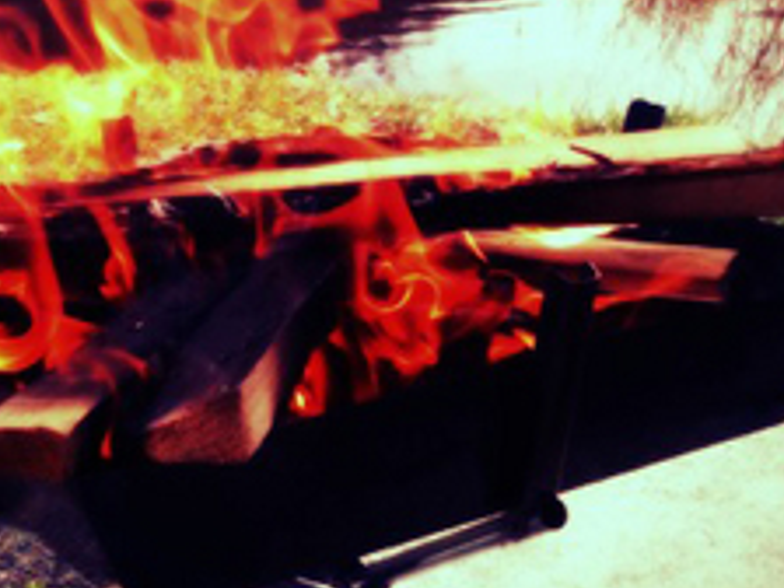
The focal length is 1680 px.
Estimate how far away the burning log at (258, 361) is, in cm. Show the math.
Endpoints: (324, 230), (184, 465)
Actual span ≈ 9.0 cm
Span in pixels = √((324 − 184)² + (465 − 230)²) = 274 px
Distance from the camera = focal length × actual span ÷ span in pixels = 1680 × 9.0 ÷ 274 = 55.2 cm
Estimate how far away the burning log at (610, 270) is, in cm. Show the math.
Endpoints: (470, 246), (728, 282)
Actual span ≈ 9.3 cm
Span in pixels = √((728 − 470)² + (282 − 246)²) = 260 px
Distance from the camera = focal length × actual span ÷ span in pixels = 1680 × 9.3 ÷ 260 = 60.1 cm
